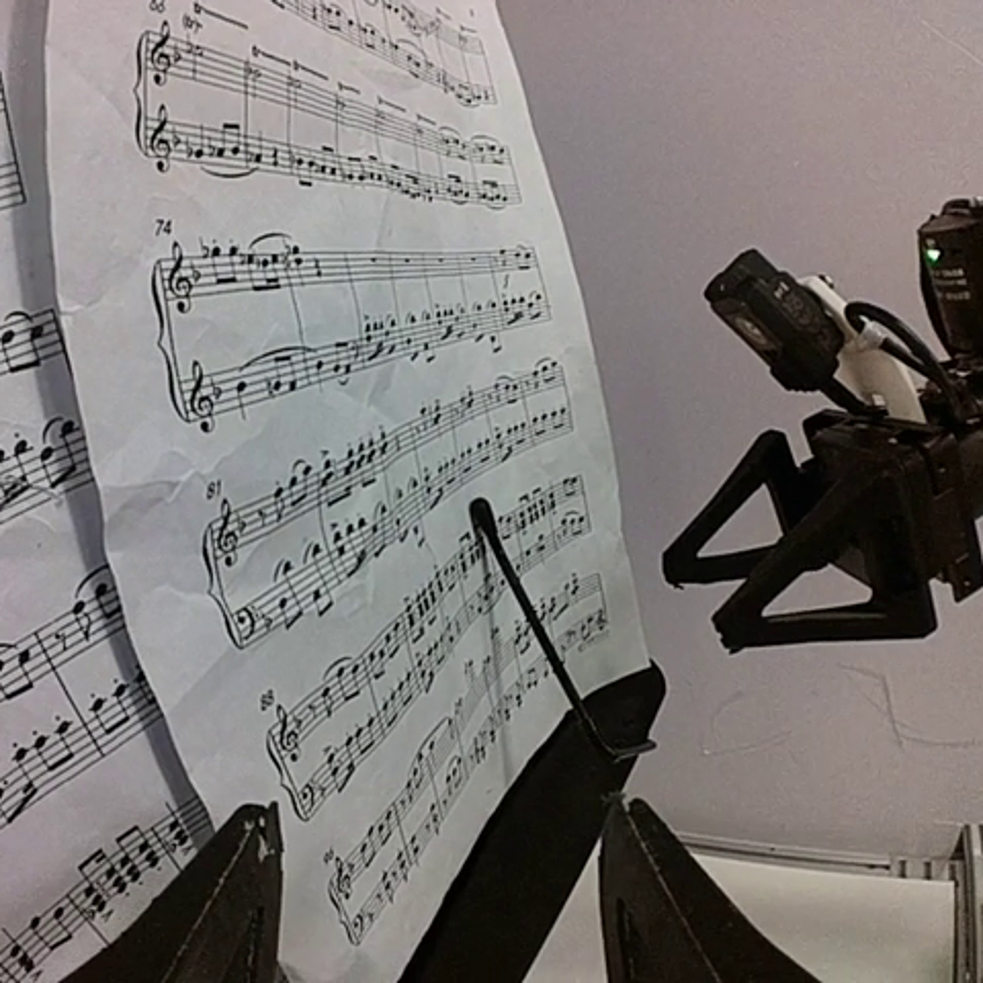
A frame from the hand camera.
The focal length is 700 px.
how much to move the arm left or right and up or down so it lines up with the sheet-music page at [324, 318]
Tell me briefly. It needs 1.0 inches to the left and 2.2 inches up.
8 inches forward along the gripper axis — would that still leave it short of the sheet-music page at [324, 318]? Write 1 for yes and 0 for no. 0
